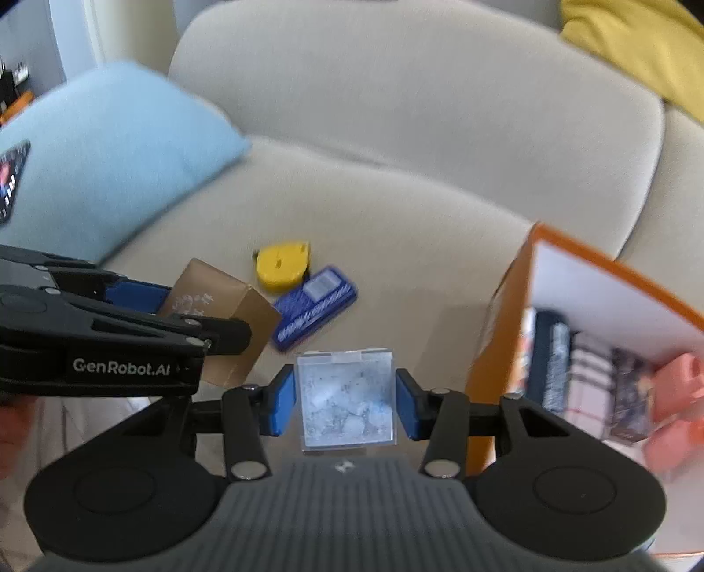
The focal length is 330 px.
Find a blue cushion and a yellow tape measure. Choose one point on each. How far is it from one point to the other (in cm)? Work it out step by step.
Blue cushion: pixel (114, 154), depth ~ 30.7 cm
Yellow tape measure: pixel (284, 267), depth ~ 31.2 cm
Gap in the image plane ~ 28.6 cm
Depth gap = 31.2 - 30.7 = 0.5 cm
Straight-line distance = sqrt(gap in the image plane**2 + depth gap**2) = sqrt(28.6**2 + 0.5**2) = 28.6 cm
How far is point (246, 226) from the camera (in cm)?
37.6
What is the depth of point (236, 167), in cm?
45.7
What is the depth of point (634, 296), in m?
0.220
